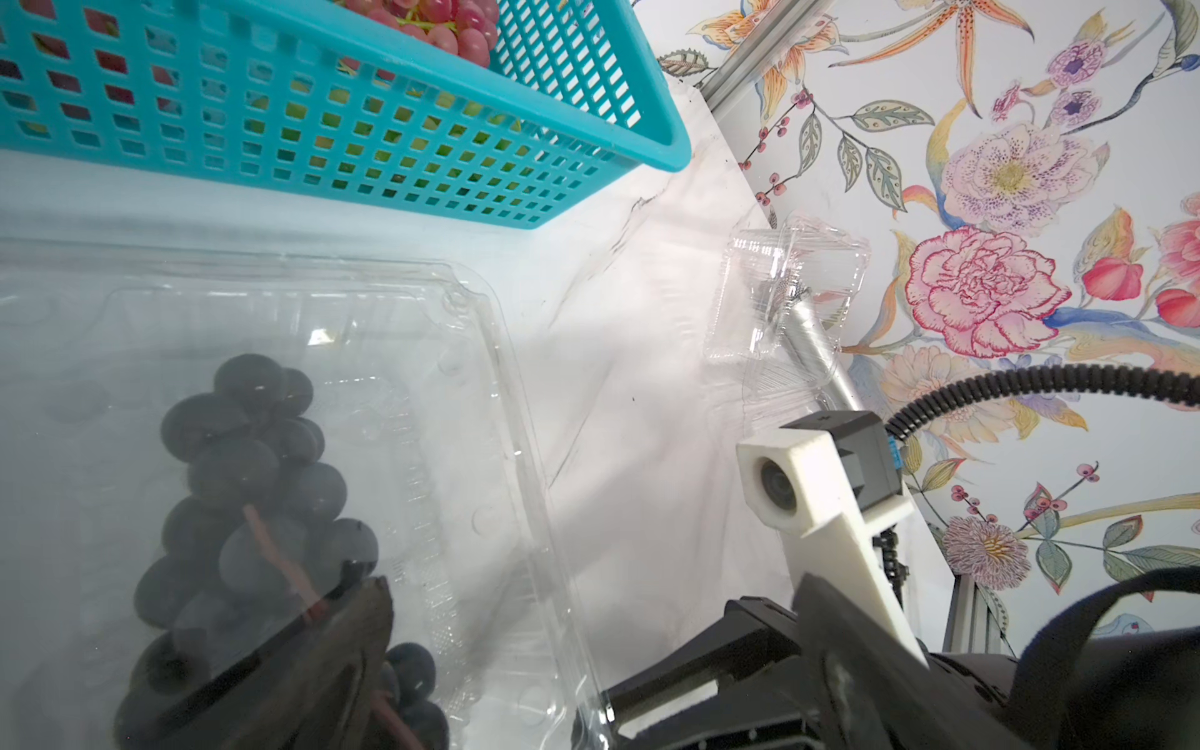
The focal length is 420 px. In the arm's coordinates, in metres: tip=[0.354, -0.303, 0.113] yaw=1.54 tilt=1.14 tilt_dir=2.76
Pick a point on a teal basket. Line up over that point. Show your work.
Teal basket: pixel (281, 95)
Where the gripper would land: (437, 621)
Error right in the picture ≈ -0.101 m
Error up in the picture ≈ 0.135 m
Picture right, in the arm's axes = (cos(yaw), sin(yaw)) = (cos(1.54), sin(1.54)) = (0.031, 1.000)
Picture up, in the arm's axes = (-sin(yaw), cos(yaw)) = (-1.000, 0.031)
Move = error right × picture right + error up × picture up = -0.101 × (0.031, 1.000) + 0.135 × (-1.000, 0.031) = (-0.138, -0.097) m
Goal = tip + move = (0.354, -0.303) + (-0.138, -0.097) = (0.216, -0.400) m
Distance to move = √((-0.138)² + (-0.097)²) = 0.169 m
Lined up before moving (within 0.02 m)? 0.169 ≥ 0.02, so no
